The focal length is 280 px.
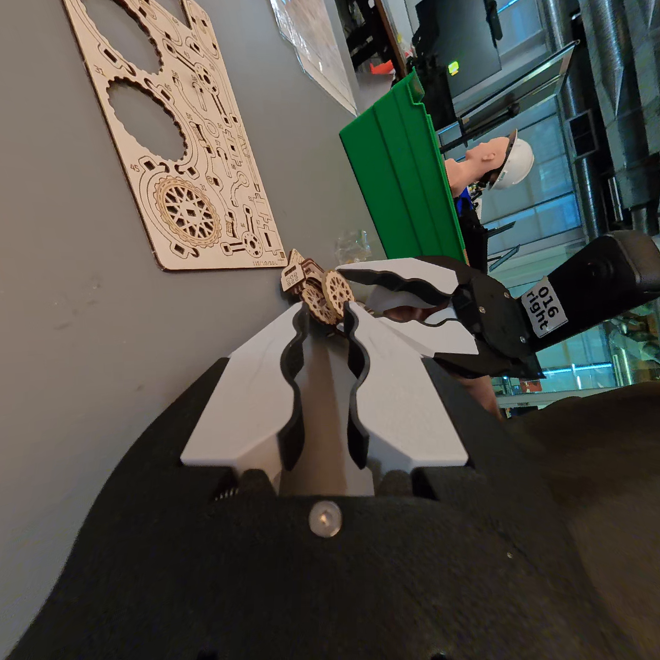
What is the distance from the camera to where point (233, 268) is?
148 mm

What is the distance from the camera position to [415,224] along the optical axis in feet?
1.247

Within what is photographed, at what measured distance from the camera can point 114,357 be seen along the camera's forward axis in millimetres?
96

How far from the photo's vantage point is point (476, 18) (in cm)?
392.3

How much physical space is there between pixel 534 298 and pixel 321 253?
175mm

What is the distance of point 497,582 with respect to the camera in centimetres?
4.3

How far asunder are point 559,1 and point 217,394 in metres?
6.865

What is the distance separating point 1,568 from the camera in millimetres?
67

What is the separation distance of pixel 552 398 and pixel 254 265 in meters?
4.634

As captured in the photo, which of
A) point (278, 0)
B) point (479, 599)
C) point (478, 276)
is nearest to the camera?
point (479, 599)

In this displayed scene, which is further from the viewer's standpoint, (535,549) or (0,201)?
(0,201)

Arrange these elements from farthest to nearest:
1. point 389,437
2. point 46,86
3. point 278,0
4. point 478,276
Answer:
point 278,0 → point 478,276 → point 46,86 → point 389,437

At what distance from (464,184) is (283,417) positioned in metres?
1.775

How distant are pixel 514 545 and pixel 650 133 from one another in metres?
5.309

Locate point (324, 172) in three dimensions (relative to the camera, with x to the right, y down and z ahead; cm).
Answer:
(-0.6, -16.5, 29.0)

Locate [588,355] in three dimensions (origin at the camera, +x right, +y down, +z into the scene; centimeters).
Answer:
(463.1, 45.0, 498.6)

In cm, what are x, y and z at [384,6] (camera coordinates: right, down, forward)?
(36.9, -219.7, 187.2)

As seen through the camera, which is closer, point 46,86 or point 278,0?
point 46,86

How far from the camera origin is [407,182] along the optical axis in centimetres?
35.5

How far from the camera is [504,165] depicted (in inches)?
52.63

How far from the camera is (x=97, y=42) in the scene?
11.1cm

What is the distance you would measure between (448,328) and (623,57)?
5.608 metres

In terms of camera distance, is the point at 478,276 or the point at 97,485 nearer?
the point at 97,485
